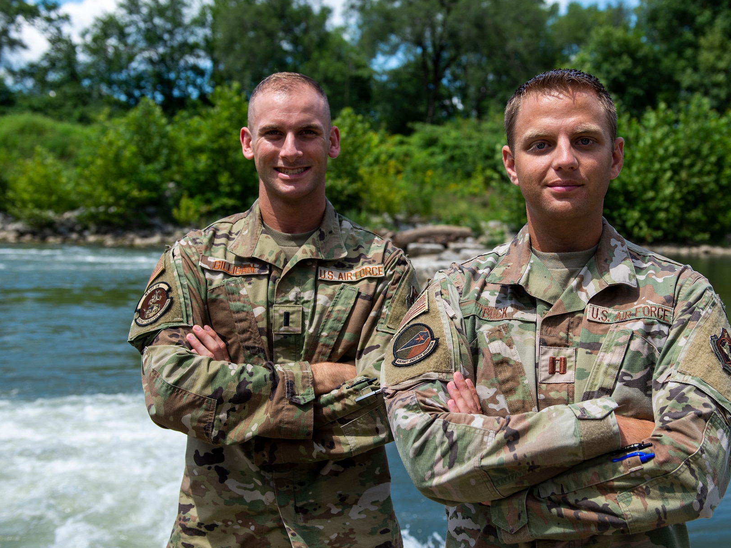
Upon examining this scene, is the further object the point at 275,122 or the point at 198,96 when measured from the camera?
the point at 198,96

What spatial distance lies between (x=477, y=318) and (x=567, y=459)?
1.64 feet

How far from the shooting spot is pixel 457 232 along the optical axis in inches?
916

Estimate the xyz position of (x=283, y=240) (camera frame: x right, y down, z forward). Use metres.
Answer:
(-0.31, -0.13, 2.64)

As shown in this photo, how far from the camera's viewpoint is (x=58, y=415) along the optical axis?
278 inches

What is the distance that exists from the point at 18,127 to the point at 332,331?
4537 centimetres

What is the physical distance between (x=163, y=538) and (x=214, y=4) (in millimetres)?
50246

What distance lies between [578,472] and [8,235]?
3064cm

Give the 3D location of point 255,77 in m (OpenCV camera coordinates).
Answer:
(-6.72, -12.04, 42.75)

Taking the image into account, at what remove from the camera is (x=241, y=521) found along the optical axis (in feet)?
7.85

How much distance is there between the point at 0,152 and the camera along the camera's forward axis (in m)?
34.1

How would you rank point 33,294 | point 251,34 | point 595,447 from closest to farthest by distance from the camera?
point 595,447 < point 33,294 < point 251,34

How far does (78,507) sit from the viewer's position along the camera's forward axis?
5052mm

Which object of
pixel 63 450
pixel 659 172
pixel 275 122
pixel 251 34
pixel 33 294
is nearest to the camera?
pixel 275 122

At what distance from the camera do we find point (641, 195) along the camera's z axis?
2551 centimetres

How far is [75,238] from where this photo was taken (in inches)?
1133

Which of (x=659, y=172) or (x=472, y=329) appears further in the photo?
(x=659, y=172)

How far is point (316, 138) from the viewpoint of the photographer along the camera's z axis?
260 cm

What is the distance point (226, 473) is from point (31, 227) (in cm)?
2979

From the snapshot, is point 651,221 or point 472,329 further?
point 651,221

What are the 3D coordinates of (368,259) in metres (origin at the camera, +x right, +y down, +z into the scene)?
(0.01, -0.06, 2.63)

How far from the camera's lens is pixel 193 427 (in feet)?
7.41

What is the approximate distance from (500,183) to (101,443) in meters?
22.9
